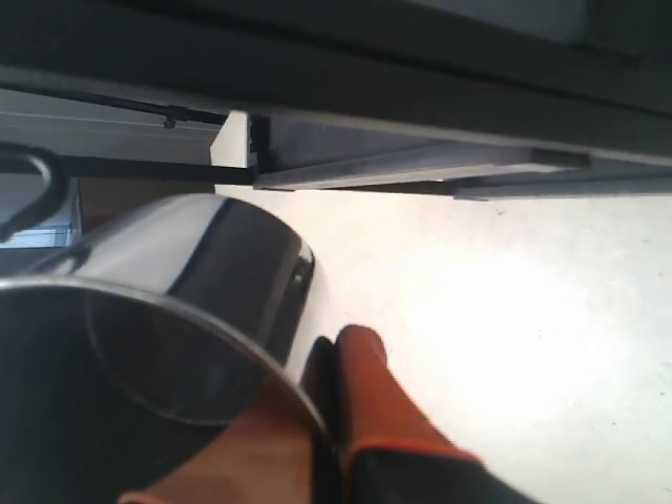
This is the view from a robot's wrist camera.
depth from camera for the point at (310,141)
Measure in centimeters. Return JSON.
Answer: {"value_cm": 24.8}
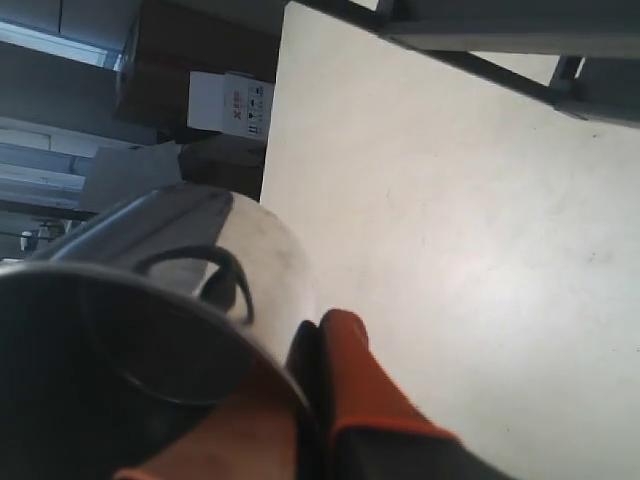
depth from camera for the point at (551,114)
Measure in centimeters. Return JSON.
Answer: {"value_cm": 38.6}
